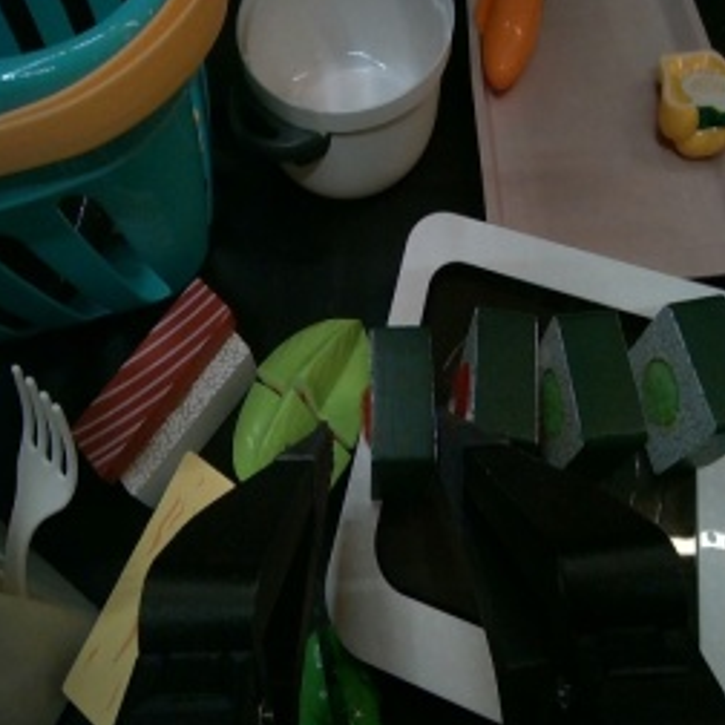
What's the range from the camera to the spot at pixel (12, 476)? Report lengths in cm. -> 21.7
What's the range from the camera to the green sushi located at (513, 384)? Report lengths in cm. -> 14.5
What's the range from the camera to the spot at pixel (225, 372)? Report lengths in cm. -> 21.0
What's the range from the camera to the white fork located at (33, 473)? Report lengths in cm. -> 14.2
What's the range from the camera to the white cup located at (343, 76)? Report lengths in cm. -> 29.9
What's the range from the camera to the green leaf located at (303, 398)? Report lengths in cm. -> 19.4
